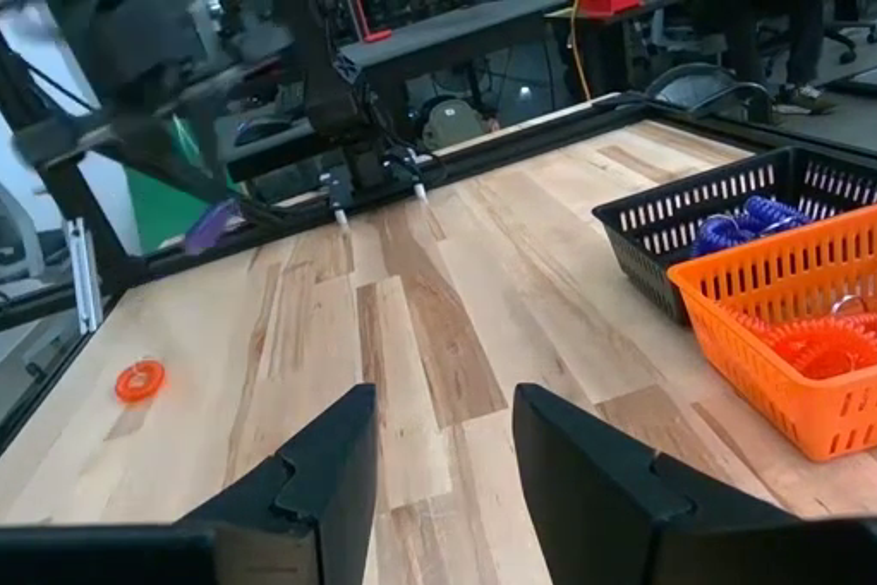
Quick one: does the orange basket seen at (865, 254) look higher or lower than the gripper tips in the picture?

higher

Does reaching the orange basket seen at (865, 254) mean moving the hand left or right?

right

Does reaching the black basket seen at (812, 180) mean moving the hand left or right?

right

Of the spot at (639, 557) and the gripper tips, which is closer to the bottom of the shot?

the spot at (639, 557)

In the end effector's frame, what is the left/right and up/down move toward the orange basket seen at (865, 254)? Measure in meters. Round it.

right 0.24 meters; down 0.02 meters

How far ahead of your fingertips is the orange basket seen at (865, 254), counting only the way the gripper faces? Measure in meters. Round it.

around 0.20 meters

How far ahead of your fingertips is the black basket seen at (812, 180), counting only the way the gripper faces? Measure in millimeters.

around 294 millimeters

